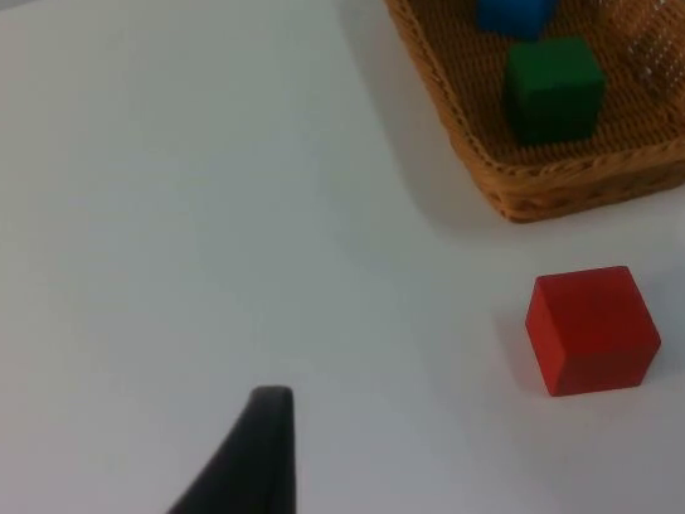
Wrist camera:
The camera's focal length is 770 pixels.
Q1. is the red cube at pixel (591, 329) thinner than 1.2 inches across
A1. No

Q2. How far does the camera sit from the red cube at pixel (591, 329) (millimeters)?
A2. The red cube at pixel (591, 329) sits about 396 millimeters away.

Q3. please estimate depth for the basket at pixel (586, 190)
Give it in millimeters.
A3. I'd estimate 478 millimeters.

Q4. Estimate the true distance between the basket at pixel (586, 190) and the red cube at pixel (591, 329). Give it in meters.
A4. Close to 0.113 meters.

